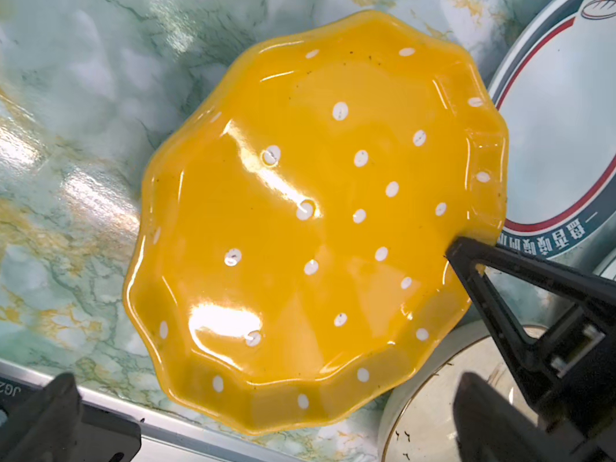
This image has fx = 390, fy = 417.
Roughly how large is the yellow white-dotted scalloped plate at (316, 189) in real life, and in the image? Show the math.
Real span: about 19.3 cm
Edge pixels: (225, 423), (402, 23)
Apparent span = sqrt((402 - 225)^2 + (423 - 23)^2) = 437 px
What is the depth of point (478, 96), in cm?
18.3
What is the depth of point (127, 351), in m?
0.22
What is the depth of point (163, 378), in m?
0.17
